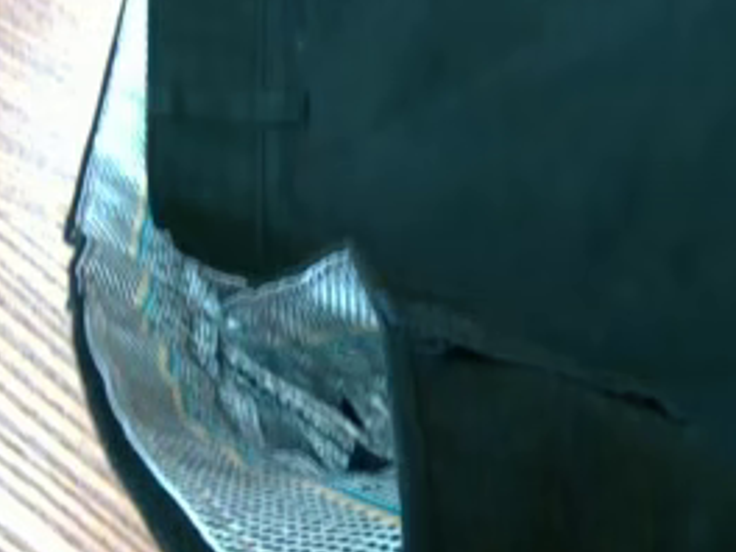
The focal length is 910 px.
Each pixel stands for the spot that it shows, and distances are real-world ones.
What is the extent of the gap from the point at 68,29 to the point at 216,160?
6.6 centimetres

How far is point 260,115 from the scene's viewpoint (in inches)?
12.39

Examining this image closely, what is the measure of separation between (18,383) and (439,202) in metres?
0.153

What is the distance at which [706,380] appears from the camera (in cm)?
30.3

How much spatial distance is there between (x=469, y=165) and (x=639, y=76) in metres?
0.067

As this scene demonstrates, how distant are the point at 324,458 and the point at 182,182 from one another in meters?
0.104

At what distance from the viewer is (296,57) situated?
317mm

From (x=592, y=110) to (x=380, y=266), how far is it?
0.297 ft

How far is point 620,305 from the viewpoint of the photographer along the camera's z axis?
304 millimetres

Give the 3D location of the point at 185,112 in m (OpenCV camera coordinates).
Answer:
(-0.060, -0.054, 0.316)

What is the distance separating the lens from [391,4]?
0.317 meters

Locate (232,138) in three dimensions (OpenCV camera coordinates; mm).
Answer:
(-45, -46, 314)

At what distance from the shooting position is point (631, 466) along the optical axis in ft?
0.958

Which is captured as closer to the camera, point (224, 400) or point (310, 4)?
point (224, 400)

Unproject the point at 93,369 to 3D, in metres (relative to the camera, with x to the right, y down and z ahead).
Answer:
(-0.088, 0.031, 0.299)

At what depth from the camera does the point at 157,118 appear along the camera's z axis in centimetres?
31.5

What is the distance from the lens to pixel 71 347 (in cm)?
30.8

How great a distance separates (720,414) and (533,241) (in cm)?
8.8

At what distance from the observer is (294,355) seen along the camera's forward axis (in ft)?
0.977
